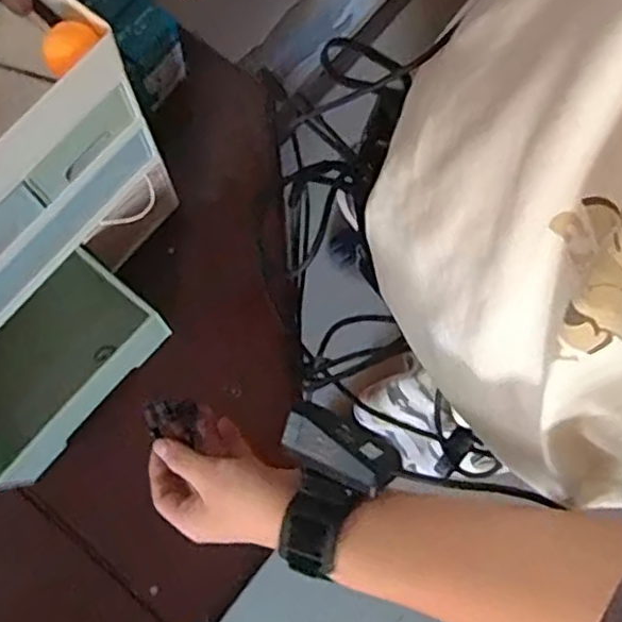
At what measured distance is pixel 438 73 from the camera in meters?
0.384

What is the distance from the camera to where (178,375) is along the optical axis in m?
0.750

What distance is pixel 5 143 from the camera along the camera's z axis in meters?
0.428

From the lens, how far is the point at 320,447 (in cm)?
41.0

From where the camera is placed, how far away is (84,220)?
585mm

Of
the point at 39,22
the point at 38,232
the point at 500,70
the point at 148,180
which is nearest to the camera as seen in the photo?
the point at 500,70

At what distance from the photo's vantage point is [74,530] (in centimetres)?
68.9

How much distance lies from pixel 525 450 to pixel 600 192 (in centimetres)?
19.0

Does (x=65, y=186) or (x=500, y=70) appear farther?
(x=65, y=186)

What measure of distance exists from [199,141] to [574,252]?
1.752 ft

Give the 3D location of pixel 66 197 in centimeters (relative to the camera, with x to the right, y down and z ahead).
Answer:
(-19.5, -9.1, 53.8)

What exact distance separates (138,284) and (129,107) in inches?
9.46

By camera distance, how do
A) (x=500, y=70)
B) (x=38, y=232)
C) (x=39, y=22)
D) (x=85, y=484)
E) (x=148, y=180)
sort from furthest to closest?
1. (x=85, y=484)
2. (x=148, y=180)
3. (x=38, y=232)
4. (x=39, y=22)
5. (x=500, y=70)

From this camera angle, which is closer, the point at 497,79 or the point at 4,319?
the point at 497,79

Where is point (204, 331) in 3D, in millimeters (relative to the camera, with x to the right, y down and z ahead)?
(-119, 22, 760)

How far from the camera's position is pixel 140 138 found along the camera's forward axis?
0.574m

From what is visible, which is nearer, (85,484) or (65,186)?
(65,186)

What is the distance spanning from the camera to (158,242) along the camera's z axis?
72.9 cm

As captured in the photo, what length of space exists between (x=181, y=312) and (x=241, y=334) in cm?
7.4

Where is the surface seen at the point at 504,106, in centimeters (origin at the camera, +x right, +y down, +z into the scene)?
(8.6, -9.1, 30.7)

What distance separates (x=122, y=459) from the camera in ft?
2.367

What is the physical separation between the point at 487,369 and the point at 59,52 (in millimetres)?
341

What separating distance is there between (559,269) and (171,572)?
0.519 metres
